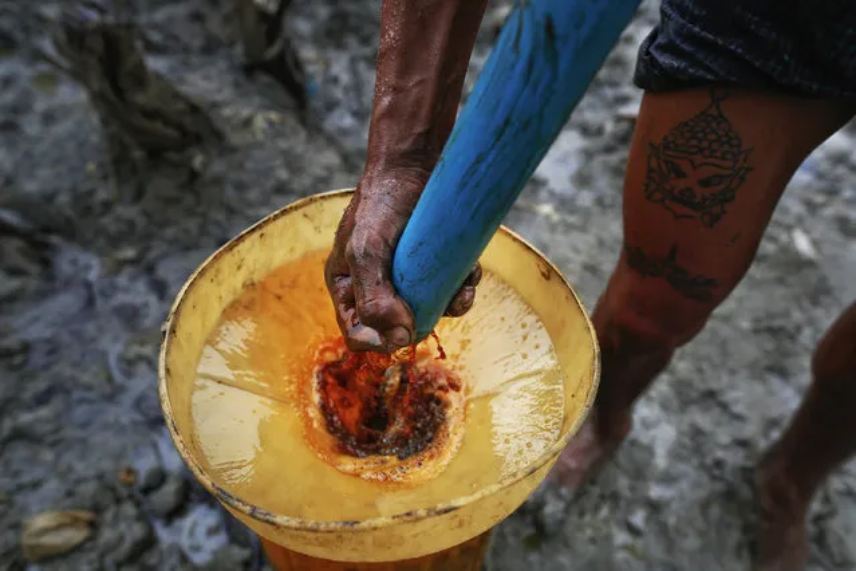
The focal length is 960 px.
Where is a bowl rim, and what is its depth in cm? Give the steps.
Pixel: (367, 522)
Opposite edges: (158, 385), (580, 425)
Span in the image = √((580 − 158)² + (425 − 385)²) = 424 px
Physical span ≈ 29.0 cm
Distance = focal length × physical span / span in the image = 960 × 29.0 / 424 = 65.7 cm
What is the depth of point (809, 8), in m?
0.736
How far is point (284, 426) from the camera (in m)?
0.812
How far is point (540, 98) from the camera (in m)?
0.574
